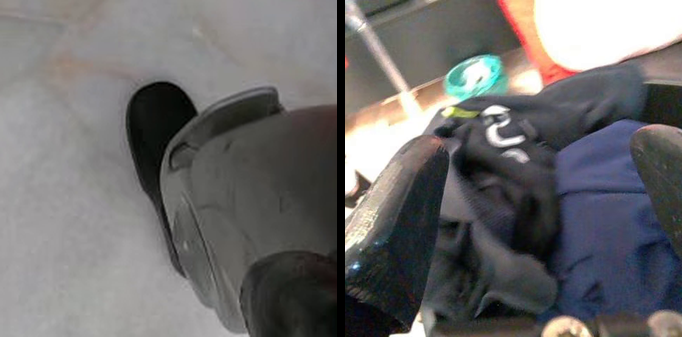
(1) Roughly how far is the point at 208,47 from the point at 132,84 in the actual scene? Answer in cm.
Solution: Close to 7.8 centimeters.
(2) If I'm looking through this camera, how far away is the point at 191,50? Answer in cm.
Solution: The point at 191,50 sits about 61.5 centimeters away.
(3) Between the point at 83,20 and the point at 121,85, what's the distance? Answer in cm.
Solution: My estimate is 7.0 centimeters.
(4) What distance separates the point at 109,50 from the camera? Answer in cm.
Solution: I'd say 60.7 centimeters.
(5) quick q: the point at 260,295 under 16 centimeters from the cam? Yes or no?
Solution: Yes.
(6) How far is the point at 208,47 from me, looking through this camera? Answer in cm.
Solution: That's 61.7 centimeters.
